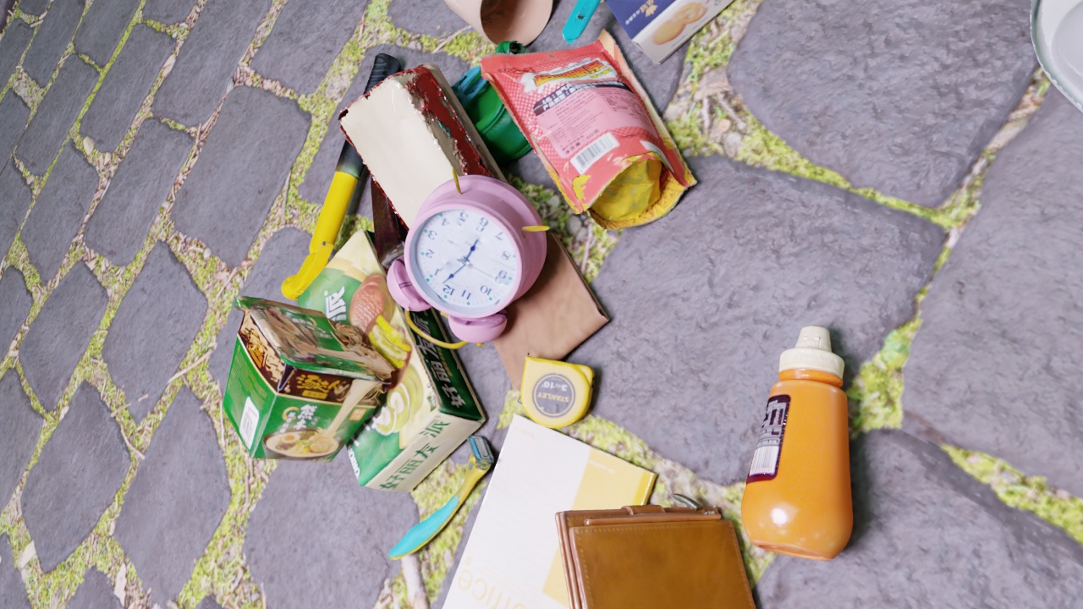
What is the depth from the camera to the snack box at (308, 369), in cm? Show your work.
Edges: (227, 378), (391, 378)
True size across the line of sight ~ 14.1 cm
Apparent size = 391 - 227 = 164 px
Focal length ~ 780 px
Distance from the camera = focal length * true size / apparent size = 780 * 14.1 / 164 = 67.1 cm
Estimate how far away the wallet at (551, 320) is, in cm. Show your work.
Edges: (493, 344), (586, 281)
True size across the line of sight ~ 9.9 cm
Apparent size = sqrt((586 - 493)**2 + (344 - 281)**2) = 112 px
Distance from the camera = focal length * true size / apparent size = 780 * 9.9 / 112 = 68.9 cm
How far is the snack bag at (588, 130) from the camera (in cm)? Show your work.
Edges: (533, 52), (648, 223)
True size across the line of sight ~ 17.7 cm
Apparent size = sqrt((648 - 533)**2 + (223 - 52)**2) = 206 px
Distance from the camera = focal length * true size / apparent size = 780 * 17.7 / 206 = 67.0 cm
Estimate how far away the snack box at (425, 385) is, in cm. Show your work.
Edges: (327, 266), (430, 473)
True size across the line of sight ~ 22.3 cm
Apparent size = sqrt((430 - 327)**2 + (473 - 266)**2) = 231 px
Distance from the camera = focal length * true size / apparent size = 780 * 22.3 / 231 = 75.3 cm
